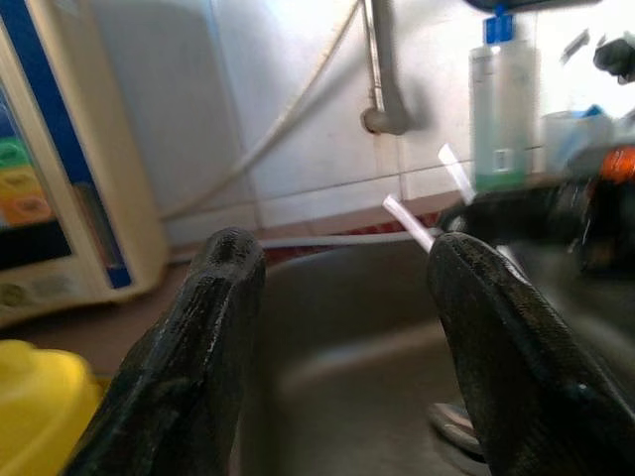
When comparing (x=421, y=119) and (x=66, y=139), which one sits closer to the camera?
(x=66, y=139)

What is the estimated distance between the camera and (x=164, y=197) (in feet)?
1.535

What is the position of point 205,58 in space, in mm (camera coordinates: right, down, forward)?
(-128, -199, 443)

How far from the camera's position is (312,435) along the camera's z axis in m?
0.385

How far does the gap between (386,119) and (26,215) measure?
0.382 metres

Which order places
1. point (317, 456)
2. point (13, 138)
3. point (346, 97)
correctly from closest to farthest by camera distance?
point (13, 138) → point (317, 456) → point (346, 97)

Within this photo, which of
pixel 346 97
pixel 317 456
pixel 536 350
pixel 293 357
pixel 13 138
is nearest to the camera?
pixel 536 350

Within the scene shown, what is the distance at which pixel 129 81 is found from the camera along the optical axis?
0.432m

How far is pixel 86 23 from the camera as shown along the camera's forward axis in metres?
0.323

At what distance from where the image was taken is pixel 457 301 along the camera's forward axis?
0.282ft

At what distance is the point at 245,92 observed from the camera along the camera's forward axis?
1.508 ft

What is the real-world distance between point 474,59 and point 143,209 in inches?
15.78

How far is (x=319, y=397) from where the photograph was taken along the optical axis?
423mm

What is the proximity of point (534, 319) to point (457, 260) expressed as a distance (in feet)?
0.074

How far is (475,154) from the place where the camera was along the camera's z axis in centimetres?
50.1

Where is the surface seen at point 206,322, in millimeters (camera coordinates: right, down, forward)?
(-18, 14, 64)

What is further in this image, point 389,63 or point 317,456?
point 389,63

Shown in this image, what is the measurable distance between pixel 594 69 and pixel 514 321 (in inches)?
22.33

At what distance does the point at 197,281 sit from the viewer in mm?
72

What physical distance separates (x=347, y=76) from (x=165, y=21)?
20.8 cm

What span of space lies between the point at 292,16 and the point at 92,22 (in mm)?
206

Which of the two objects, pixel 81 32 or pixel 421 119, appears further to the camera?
pixel 421 119

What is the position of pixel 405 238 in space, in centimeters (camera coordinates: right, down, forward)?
(9.3, 0.1, 44.3)
